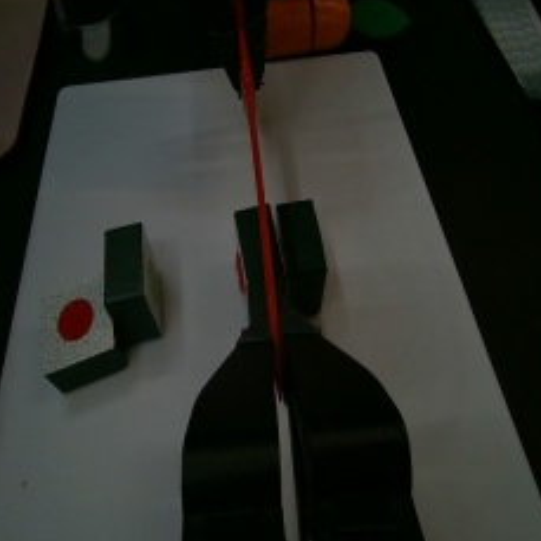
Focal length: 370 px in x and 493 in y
Question: At what distance from the camera does point <131, 445> appear? Tell me briefly.
Answer: About 168 mm from the camera.

Question: What is the depth value of point <279, 164>? Tell me briefly.
Answer: The depth is 241 mm.

Question: What depth does the camera see point <57, 183> at? Tell me briefly.
Answer: Roughly 236 mm from the viewpoint.

Question: Tell me the distance from the viewpoint to point <400, 185>. Tell me briefly.
Answer: It's roughly 233 mm from the lens.

